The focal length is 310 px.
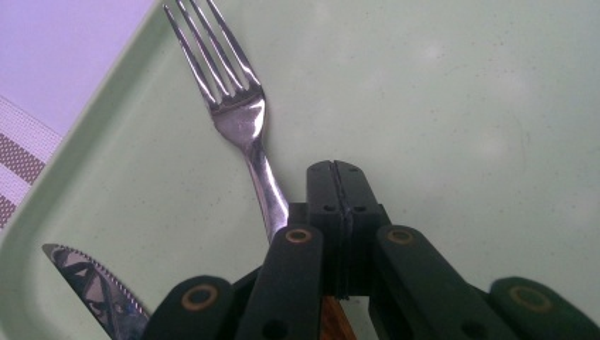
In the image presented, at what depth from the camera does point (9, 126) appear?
15.0cm

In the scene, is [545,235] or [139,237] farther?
[139,237]

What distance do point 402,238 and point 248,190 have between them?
0.068 m

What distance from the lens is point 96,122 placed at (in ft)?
0.429

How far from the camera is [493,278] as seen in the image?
0.101 m

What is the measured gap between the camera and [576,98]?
0.108m

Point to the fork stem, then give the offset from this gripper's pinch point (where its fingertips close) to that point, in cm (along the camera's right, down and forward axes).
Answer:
(262, 176), offset (-2.4, -0.5, 0.5)

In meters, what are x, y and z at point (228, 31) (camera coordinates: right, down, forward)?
(-0.032, -0.061, 0.135)

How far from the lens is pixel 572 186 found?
103mm

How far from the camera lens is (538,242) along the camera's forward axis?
10.1cm

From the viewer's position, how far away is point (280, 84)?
0.417 ft

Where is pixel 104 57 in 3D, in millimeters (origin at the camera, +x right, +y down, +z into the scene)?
(-96, -55, 149)

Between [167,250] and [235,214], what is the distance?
3.1 cm

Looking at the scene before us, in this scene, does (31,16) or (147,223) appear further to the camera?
(31,16)

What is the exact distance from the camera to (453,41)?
0.119 meters

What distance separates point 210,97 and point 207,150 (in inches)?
0.92

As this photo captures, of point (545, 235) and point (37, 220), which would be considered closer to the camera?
point (545, 235)
